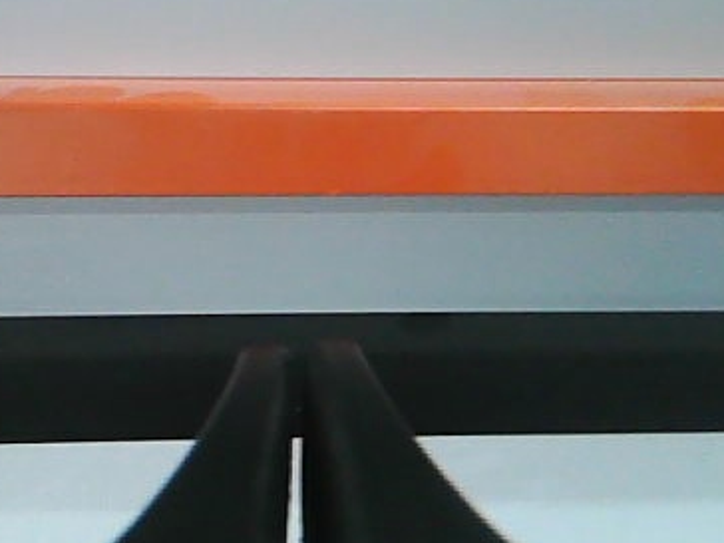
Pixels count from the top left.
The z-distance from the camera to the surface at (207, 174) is 21.2 centimeters.
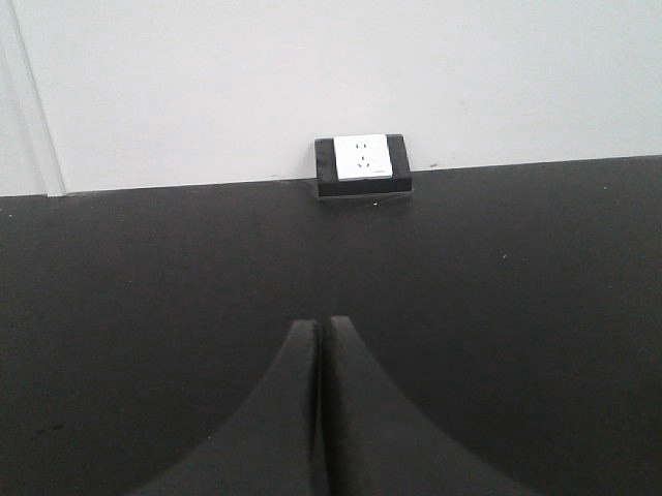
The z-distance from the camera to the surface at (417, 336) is 48.5 centimeters.
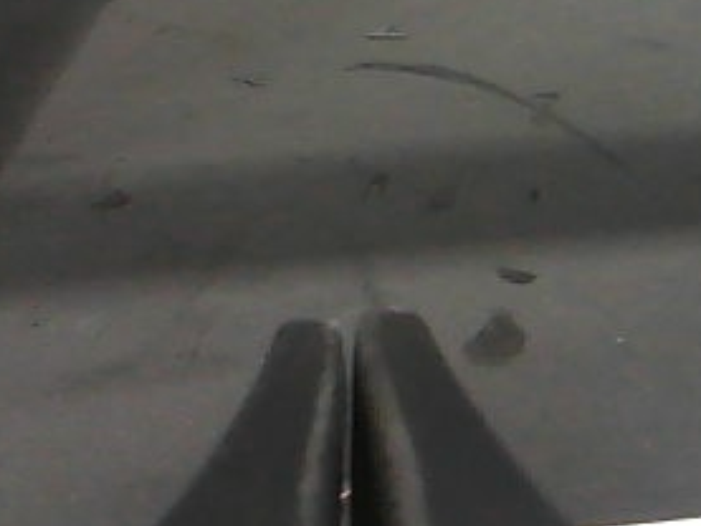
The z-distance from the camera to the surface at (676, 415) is 36.9 centimeters.
